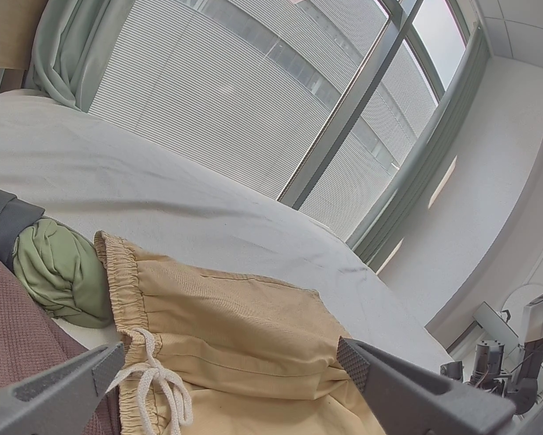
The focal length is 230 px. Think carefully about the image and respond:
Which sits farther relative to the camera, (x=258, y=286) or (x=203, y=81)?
(x=203, y=81)

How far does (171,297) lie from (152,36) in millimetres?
1196

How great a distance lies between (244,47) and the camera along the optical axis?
1.034 metres

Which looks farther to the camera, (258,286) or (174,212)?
(174,212)

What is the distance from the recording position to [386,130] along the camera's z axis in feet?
5.308

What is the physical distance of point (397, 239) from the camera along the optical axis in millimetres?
2048

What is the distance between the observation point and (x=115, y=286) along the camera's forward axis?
0.552 ft

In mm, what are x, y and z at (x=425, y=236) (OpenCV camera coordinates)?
(1383, 153, 1898)

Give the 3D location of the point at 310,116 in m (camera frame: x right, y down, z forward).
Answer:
(0.259, -0.641, 1.415)

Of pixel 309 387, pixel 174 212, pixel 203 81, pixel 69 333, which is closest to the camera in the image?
pixel 69 333

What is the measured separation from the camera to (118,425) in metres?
0.100

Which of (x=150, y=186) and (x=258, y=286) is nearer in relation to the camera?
(x=258, y=286)

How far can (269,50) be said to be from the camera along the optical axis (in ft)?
3.603

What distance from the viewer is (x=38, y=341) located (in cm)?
9.5

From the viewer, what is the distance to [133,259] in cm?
19.7

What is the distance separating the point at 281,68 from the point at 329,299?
121.5cm

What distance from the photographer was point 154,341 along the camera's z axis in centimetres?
15.7

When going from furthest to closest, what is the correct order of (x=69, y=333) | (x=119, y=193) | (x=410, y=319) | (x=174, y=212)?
(x=410, y=319) → (x=174, y=212) → (x=119, y=193) → (x=69, y=333)

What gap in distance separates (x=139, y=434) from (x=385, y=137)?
196.5 cm

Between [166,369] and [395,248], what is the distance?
228.2 centimetres

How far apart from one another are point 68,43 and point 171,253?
0.950 metres

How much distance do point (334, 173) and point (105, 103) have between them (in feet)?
4.696

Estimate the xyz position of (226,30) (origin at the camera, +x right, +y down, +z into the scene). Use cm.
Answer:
(-18.1, -94.2, 95.0)
